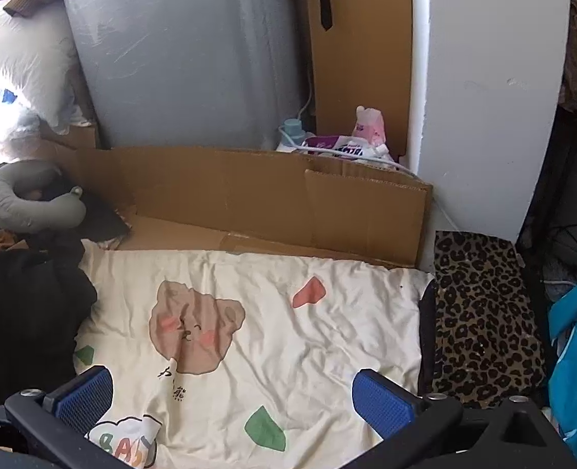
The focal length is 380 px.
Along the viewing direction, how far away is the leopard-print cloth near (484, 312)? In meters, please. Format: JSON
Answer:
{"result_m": 0.573}
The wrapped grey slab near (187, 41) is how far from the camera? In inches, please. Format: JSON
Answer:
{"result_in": 26.7}
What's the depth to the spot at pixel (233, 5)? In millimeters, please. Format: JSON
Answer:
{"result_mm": 635}
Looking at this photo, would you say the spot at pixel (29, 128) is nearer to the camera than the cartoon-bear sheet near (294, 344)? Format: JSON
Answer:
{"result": false}
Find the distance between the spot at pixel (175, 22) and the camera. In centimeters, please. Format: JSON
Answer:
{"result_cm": 65.3}
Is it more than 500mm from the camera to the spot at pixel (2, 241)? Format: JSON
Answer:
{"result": true}
